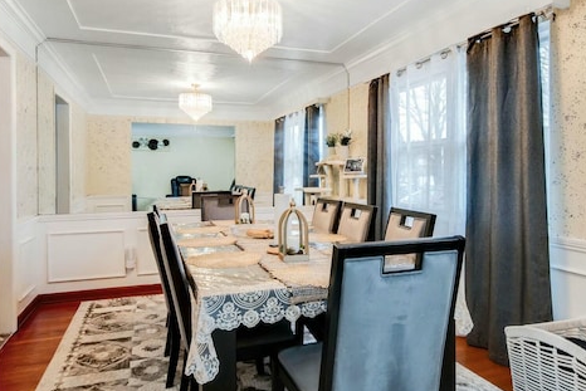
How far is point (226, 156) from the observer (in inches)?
217

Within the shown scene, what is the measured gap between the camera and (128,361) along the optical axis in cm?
264

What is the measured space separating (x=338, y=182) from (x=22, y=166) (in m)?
3.08

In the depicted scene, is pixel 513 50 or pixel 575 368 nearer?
pixel 575 368

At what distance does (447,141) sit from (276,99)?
3.24 metres

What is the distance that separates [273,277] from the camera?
68.4 inches

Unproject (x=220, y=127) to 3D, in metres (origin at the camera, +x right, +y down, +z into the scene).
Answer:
(-1.00, -0.95, 5.55)

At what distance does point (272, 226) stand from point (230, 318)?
1.68 metres

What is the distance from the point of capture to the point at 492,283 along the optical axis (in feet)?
8.42

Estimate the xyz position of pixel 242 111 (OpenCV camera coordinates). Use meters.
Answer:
(-0.73, -1.23, 5.75)

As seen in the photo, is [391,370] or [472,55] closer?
[391,370]

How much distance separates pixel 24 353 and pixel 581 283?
3474 millimetres

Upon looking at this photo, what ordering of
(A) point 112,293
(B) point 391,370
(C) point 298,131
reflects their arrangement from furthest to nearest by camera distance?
(C) point 298,131 > (A) point 112,293 > (B) point 391,370

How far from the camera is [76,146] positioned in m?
4.73

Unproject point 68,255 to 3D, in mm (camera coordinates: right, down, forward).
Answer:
(-2153, 570, 3985)

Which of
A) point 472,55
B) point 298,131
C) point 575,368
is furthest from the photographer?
point 298,131

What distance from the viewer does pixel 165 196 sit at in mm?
5223

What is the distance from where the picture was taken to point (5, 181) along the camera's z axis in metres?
3.08

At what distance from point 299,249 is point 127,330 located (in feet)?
6.07

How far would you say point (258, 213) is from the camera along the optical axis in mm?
4721

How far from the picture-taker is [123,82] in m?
4.93

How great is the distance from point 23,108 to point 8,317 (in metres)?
1.64

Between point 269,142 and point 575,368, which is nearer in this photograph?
point 575,368
